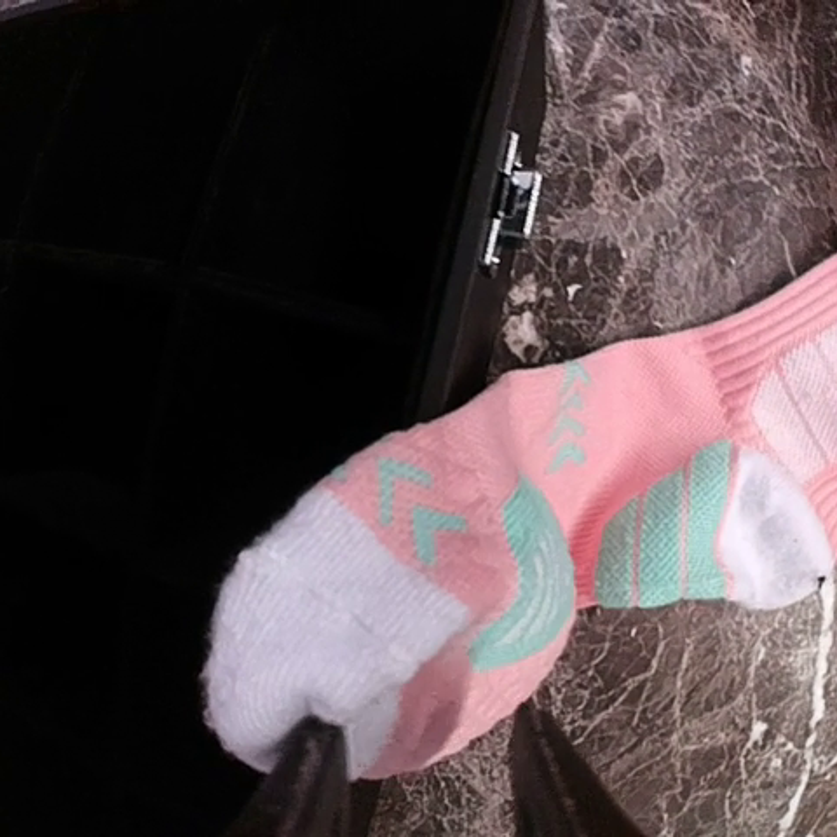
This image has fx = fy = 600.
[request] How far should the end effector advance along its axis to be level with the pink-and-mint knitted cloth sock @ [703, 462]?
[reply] 76 millimeters
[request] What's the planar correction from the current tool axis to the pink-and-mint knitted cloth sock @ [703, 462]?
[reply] right by 78 millimeters, up by 13 millimeters
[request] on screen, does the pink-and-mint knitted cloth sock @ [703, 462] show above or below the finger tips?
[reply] above
